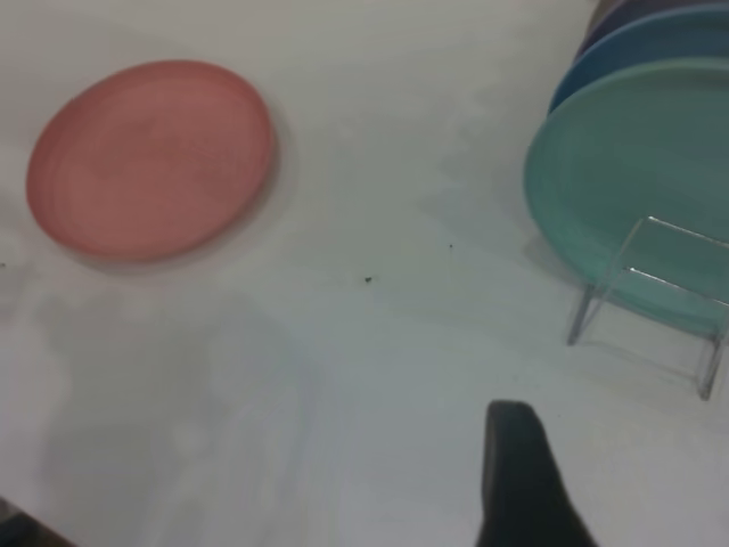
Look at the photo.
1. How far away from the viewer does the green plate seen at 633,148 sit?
Its depth is about 39 centimeters.
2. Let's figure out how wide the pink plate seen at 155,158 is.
Something like 21 centimeters.
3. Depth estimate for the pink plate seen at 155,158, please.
Depth: 60 centimeters.
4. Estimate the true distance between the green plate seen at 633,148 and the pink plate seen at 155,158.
39 centimeters
